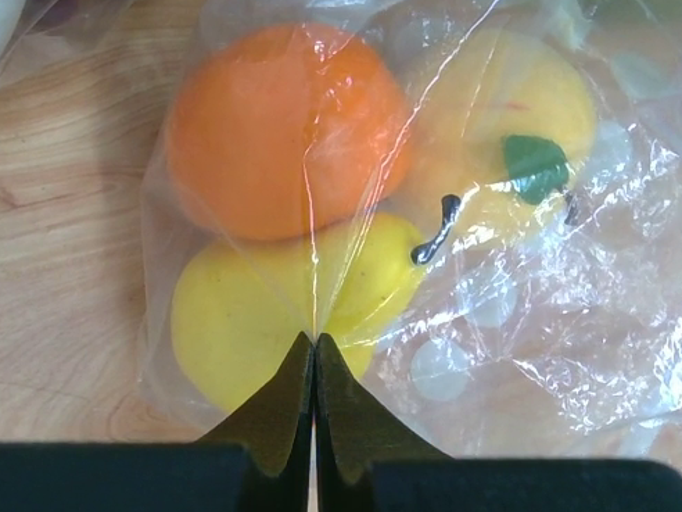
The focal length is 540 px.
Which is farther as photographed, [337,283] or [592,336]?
[592,336]

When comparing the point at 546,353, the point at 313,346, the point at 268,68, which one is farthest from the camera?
the point at 546,353

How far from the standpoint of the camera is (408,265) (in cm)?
15.8

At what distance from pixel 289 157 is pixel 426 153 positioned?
0.05 meters

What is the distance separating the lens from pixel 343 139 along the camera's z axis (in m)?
0.15

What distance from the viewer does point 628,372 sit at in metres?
0.28

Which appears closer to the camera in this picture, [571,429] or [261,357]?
[261,357]

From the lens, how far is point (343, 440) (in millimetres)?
77

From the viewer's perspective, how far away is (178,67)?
0.21 metres

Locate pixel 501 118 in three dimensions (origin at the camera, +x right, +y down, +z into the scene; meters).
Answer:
(0.055, -0.047, 0.189)

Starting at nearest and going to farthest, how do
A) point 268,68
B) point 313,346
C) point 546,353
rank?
point 313,346, point 268,68, point 546,353

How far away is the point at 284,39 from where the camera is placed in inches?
6.14

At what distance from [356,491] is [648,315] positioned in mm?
289

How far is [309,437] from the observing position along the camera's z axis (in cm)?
7.9

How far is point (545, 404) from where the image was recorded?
0.26 meters

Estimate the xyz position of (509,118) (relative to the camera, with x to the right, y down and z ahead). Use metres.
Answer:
(0.058, -0.047, 0.189)

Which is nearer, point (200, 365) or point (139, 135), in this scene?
point (200, 365)

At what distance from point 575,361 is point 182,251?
7.73 inches

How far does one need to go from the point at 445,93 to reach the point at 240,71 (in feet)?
0.24

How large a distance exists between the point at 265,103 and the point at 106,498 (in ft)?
0.44

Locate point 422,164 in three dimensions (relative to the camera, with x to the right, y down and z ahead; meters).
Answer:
(0.026, -0.030, 0.178)

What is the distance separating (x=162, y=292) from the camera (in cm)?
18.7

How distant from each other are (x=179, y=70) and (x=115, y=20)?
0.03 metres
